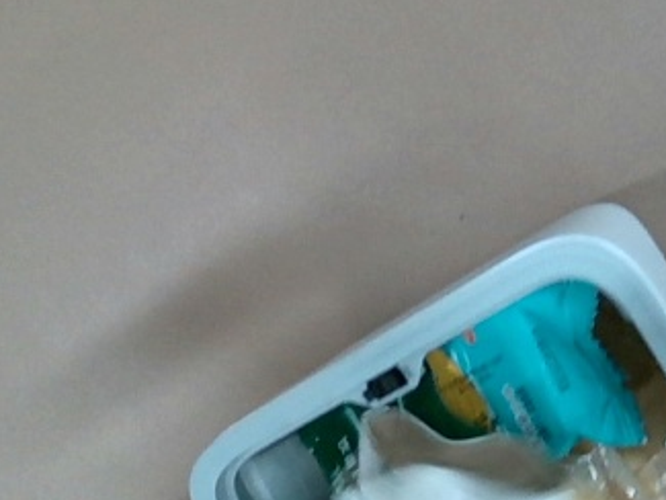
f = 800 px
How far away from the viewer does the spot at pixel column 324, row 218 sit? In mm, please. 344
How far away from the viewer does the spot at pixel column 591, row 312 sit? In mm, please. 199
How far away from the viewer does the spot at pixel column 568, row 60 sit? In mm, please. 292
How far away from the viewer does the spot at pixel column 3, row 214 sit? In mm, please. 414
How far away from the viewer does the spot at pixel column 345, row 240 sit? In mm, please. 342
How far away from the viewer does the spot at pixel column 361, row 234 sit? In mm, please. 338
